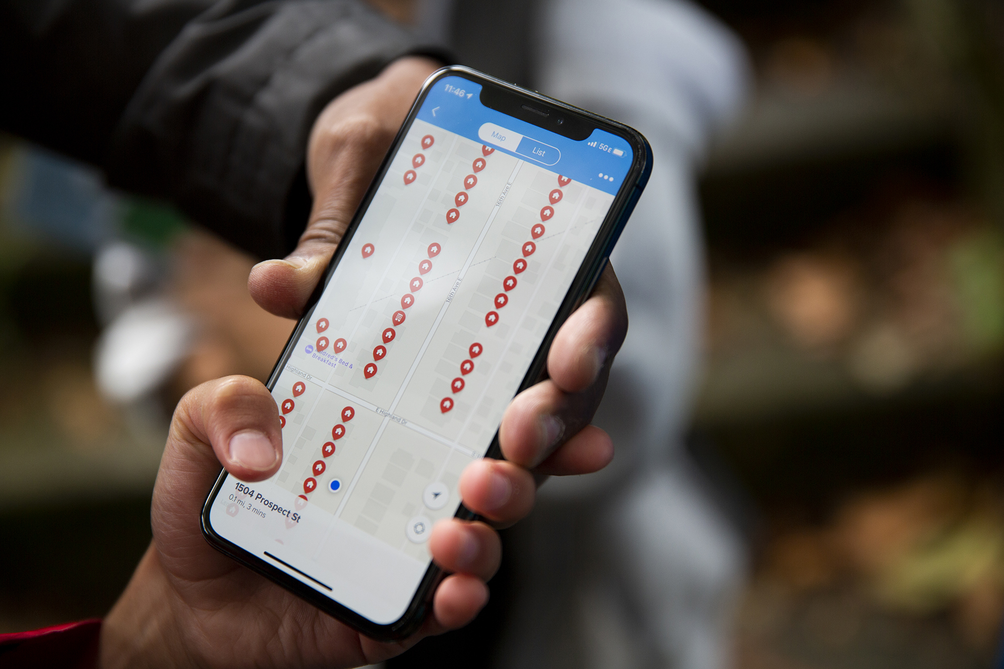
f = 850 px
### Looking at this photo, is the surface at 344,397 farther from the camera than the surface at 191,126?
No.

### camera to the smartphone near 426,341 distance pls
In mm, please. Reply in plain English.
I'd estimate 212 mm.

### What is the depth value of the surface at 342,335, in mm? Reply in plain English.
It's 220 mm away.

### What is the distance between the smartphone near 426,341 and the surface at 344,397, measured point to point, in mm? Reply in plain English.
Around 27 mm.

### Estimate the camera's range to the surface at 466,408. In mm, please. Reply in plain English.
Somewhere near 208 mm.

